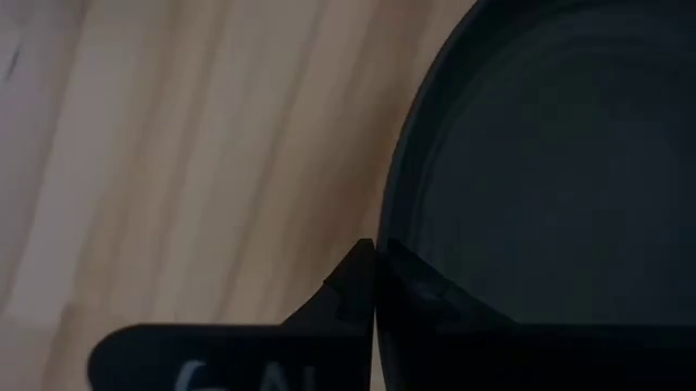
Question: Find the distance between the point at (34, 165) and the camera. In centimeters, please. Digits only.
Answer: 13.7

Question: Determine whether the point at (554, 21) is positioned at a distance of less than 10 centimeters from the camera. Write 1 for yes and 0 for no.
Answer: 0

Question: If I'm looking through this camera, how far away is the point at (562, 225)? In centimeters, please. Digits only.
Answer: 13.2

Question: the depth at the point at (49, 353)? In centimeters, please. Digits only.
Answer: 14.0

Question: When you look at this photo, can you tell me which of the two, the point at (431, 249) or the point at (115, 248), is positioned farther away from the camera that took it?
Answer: point at (115, 248)

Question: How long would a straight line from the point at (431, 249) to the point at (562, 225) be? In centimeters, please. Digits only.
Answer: 5.4

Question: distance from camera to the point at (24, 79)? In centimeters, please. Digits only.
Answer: 13.6

